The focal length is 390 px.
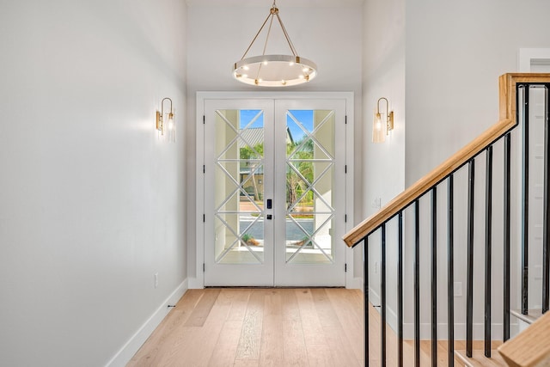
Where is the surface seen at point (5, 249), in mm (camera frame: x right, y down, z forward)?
(-1002, 246, 1459)

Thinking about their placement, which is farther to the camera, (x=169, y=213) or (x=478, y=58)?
(x=169, y=213)

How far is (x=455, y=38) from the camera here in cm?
299

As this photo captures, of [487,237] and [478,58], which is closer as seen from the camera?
[487,237]

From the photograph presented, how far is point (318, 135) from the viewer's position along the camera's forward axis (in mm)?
4457

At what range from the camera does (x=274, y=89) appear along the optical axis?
445 cm

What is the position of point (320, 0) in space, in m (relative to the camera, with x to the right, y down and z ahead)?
(0.50, -1.99, 4.27)

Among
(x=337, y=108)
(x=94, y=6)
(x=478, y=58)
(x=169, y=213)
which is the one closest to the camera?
(x=94, y=6)

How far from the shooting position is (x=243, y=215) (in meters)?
4.46

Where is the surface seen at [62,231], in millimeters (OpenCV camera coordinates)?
(-995, 225, 1835)

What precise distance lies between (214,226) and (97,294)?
7.46 feet

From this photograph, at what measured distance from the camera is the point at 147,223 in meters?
3.07

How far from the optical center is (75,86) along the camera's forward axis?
1.96 meters

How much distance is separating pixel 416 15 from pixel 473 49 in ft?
1.68

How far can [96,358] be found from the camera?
7.20 ft

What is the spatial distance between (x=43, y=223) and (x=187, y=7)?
346 cm

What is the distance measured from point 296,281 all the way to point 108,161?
2.75m

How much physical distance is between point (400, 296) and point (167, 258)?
98.9 inches

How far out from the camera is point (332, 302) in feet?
12.8

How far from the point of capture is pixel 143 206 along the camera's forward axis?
117 inches

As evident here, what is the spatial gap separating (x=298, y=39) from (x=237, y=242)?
2.41 meters

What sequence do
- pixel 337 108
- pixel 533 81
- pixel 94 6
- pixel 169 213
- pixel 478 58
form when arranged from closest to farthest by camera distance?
pixel 533 81, pixel 94 6, pixel 478 58, pixel 169 213, pixel 337 108

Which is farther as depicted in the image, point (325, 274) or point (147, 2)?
point (325, 274)
